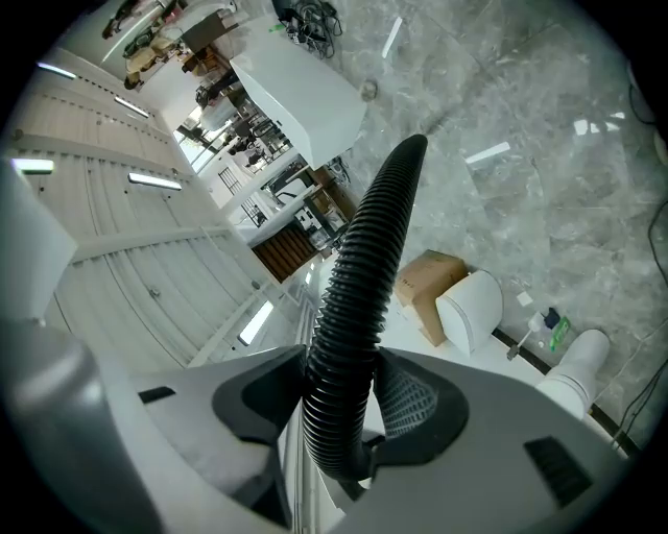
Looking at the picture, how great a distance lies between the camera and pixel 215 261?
2.70m

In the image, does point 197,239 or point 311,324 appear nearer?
point 197,239

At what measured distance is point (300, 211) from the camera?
439.5cm

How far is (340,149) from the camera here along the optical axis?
4.999 ft

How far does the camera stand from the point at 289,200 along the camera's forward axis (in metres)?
3.86

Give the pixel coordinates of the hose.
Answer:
(360,283)

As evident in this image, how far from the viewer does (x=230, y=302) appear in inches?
95.78

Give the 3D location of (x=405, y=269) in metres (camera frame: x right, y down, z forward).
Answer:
(0.824, 0.008, 1.795)

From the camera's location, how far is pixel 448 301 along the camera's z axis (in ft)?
3.47

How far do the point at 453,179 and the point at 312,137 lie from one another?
1.08m

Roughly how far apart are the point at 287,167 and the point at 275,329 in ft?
12.91

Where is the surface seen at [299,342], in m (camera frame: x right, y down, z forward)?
(-0.737, 1.456, 2.908)

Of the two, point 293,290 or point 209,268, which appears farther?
point 293,290

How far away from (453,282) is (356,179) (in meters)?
1.99

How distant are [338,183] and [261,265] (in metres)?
2.73

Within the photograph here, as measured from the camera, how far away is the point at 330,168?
2.50 meters

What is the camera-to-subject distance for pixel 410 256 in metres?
2.47

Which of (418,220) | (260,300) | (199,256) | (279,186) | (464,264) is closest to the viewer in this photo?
(464,264)
